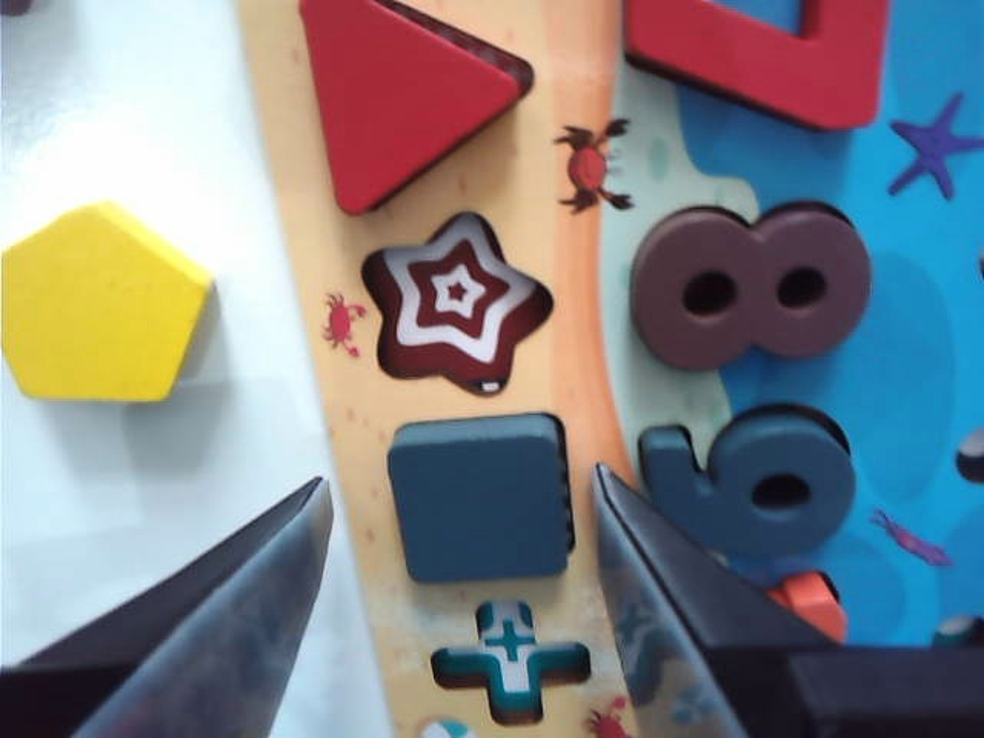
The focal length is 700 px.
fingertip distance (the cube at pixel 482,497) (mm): 5
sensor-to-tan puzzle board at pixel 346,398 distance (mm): 136
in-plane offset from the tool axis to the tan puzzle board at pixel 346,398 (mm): left by 22, then up by 17
